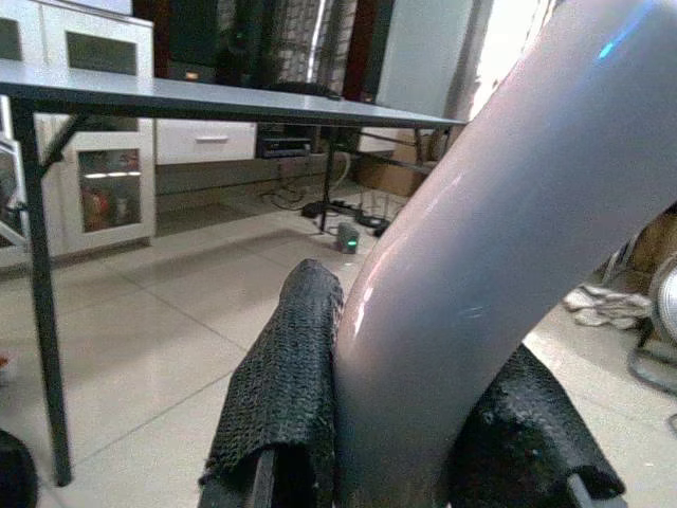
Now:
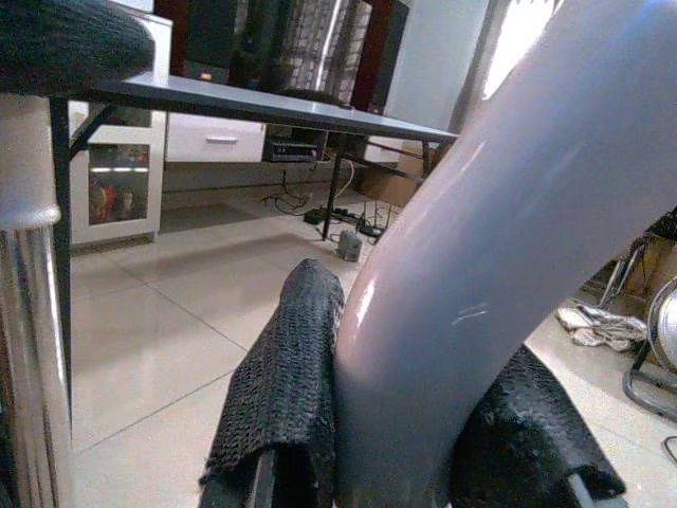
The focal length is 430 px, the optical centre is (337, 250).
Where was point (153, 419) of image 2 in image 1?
[155, 424]
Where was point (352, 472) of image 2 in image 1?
on the gripper
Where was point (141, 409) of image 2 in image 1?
[142, 414]
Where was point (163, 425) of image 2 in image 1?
[164, 430]
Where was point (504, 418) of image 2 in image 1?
on the gripper
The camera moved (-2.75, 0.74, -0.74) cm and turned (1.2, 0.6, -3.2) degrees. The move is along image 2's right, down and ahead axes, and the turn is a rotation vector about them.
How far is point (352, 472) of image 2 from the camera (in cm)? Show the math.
Same point in image 1: it moves with the camera, so can't triangulate
Estimated depth ≈ 6.3 cm
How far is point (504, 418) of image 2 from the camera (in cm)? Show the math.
Same point in image 1: it moves with the camera, so can't triangulate
Estimated depth ≈ 5.6 cm
